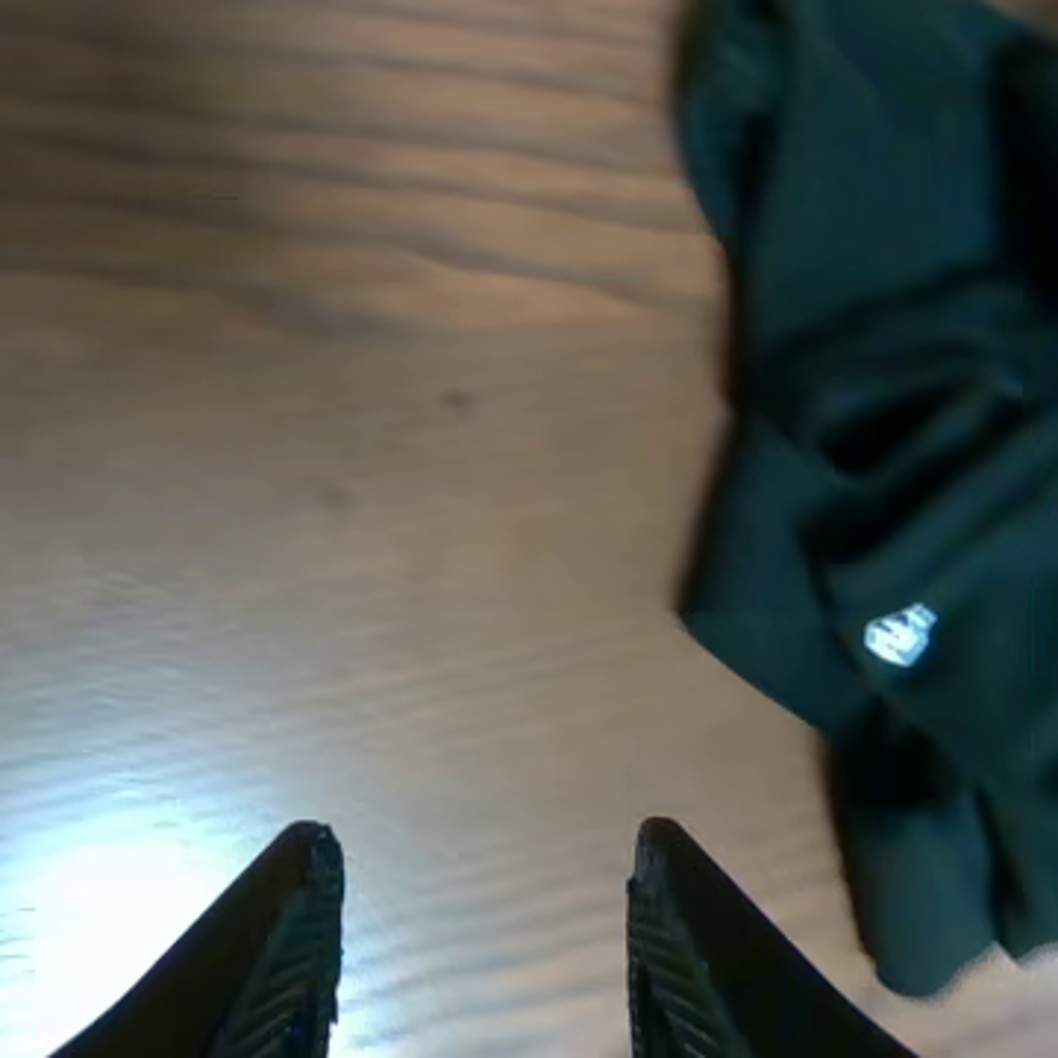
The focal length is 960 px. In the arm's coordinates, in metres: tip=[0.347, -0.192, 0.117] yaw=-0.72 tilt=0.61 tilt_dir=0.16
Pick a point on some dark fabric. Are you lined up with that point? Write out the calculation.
Dark fabric: pixel (1041, 430)
Where the gripper would land if lowered vertically: (229, 680)
Gap right in the picture ≈ 0.205 m
Gap up in the picture ≈ 0.062 m
Picture right, in the arm's axes = (cos(yaw), sin(yaw)) = (cos(-0.72), sin(-0.72)) = (0.752, -0.659)
Picture up, in the arm's axes = (-sin(yaw), cos(yaw)) = (0.659, 0.752)
Move = gap right × picture right + gap up × picture up = 0.205 × (0.752, -0.659) + 0.062 × (0.659, 0.752) = (0.195, -0.088) m
Goal = tip + move = (0.347, -0.192) + (0.195, -0.088) = (0.542, -0.280) m
Length of the move = √(0.195² + (-0.088)²) = 0.214 m
Lined up (within 0.02 m)? 0.214 ≥ 0.02, so no
